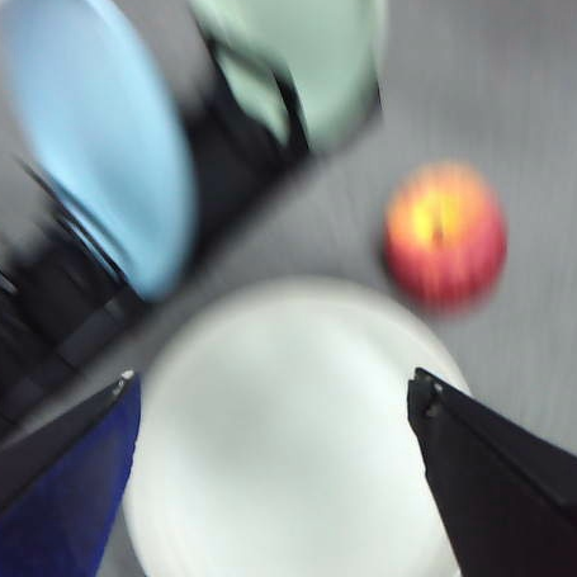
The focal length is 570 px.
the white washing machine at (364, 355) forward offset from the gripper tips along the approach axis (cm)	can't see any white washing machine
jaw tips to the apple forward along the tool axis (cm)	22
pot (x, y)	can't see any pot
lateral and vertical gripper move to the plate at (292, 438) (cm)	1 to the right, 14 down
